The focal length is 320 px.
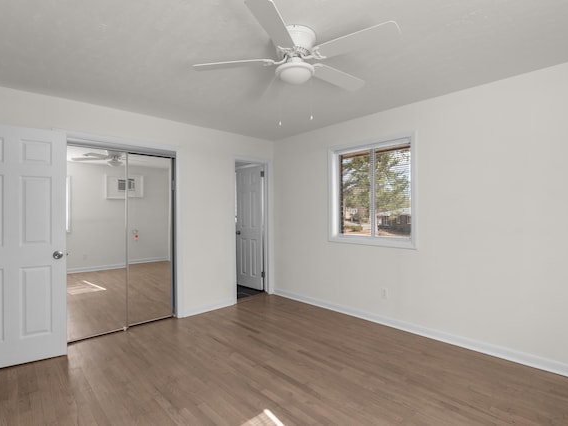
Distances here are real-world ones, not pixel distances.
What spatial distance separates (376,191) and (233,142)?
7.31ft

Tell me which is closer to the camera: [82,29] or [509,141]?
[82,29]

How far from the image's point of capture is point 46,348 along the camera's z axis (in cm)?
303

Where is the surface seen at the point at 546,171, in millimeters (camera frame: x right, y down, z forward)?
(2261, -358, 2771)

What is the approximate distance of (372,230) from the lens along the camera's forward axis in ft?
13.5

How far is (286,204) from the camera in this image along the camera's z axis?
16.9 ft

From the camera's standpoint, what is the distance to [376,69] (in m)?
2.69

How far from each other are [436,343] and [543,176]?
1.88 m

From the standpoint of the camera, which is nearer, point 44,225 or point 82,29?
point 82,29

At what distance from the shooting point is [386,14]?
1937 millimetres

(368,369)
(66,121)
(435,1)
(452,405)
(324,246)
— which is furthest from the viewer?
(324,246)

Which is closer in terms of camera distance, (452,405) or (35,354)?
(452,405)

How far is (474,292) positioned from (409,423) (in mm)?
1624

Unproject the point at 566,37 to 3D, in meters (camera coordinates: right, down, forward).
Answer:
(1.97, -1.23, 2.25)

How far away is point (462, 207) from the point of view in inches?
128

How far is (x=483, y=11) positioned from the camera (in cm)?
194

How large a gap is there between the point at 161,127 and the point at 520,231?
4.06 metres

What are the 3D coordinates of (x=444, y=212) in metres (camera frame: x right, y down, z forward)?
(1.69, -0.01, 3.38)

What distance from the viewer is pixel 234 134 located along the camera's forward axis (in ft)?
15.9

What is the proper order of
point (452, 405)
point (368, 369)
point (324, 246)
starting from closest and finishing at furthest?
point (452, 405) < point (368, 369) < point (324, 246)

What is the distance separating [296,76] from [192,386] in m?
2.47

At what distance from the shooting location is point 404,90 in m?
3.18

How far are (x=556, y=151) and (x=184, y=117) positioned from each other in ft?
12.6
